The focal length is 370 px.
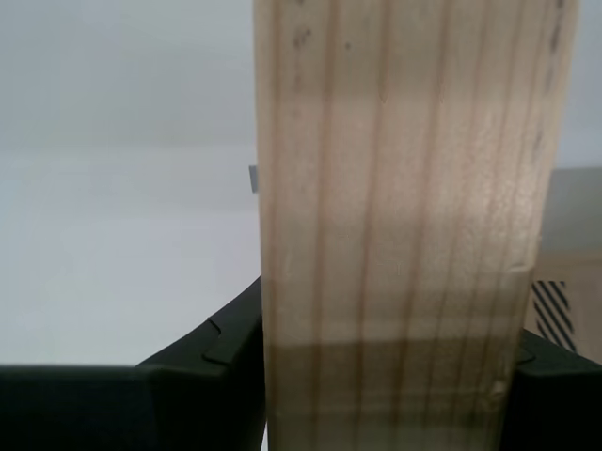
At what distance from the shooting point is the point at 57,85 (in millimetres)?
298

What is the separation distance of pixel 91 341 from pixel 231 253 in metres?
0.13

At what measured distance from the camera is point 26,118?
29.3cm

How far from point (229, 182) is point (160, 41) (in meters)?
0.13

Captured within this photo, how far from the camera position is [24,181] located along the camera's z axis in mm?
289

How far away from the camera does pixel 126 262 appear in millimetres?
292

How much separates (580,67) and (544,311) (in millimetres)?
242

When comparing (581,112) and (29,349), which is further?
(581,112)

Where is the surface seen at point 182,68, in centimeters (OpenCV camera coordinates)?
(-10.6, -13.5, 30.9)

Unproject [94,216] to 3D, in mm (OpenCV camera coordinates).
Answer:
(-171, -9, 292)

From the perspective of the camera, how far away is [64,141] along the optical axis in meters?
0.29

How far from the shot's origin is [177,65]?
0.31m

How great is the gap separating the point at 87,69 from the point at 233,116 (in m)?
0.13

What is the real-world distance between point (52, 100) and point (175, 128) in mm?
101

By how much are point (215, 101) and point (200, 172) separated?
62mm

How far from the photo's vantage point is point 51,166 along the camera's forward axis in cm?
29.2

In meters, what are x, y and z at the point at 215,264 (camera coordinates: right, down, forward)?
(-0.075, 0.030, 0.300)

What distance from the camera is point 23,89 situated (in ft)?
0.97

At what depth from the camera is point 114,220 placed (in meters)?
0.29
